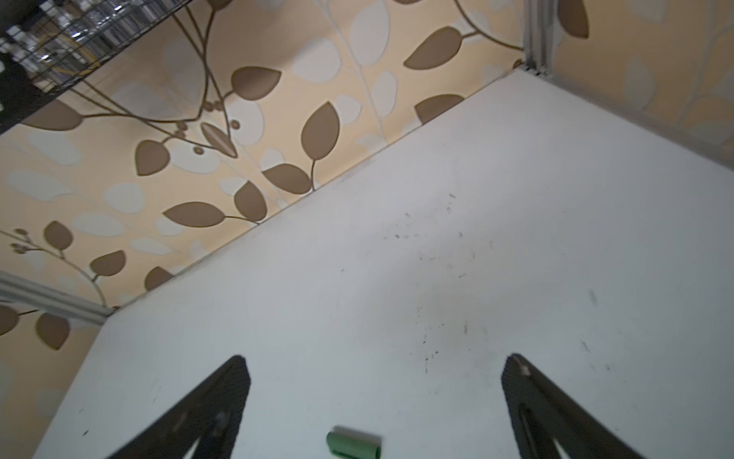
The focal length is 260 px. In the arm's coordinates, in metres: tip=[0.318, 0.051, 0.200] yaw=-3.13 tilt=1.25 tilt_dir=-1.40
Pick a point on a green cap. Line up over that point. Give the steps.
Green cap: pixel (354, 445)
Going straight down, the gripper lands at: (469, 429)
Gap right in the picture: about -0.107 m
Gap up in the picture: about -0.006 m
Picture right, in the arm's axes = (cos(yaw), sin(yaw)) = (cos(-3.13), sin(-3.13)) = (-1.000, -0.012)
Picture up, in the arm's axes = (-sin(yaw), cos(yaw)) = (0.012, -1.000)
Move = gap right * picture right + gap up * picture up = -0.107 * (-1.000, -0.012) + (-0.006) * (0.012, -1.000) = (0.107, 0.007) m
Goal = tip + move = (0.318, 0.051) + (0.107, 0.007) = (0.425, 0.058) m
Length of the move = sqrt(0.107^2 + 0.007^2) = 0.107 m
Lined up before the move (within 0.02 m)? 0.107 >= 0.02, so no
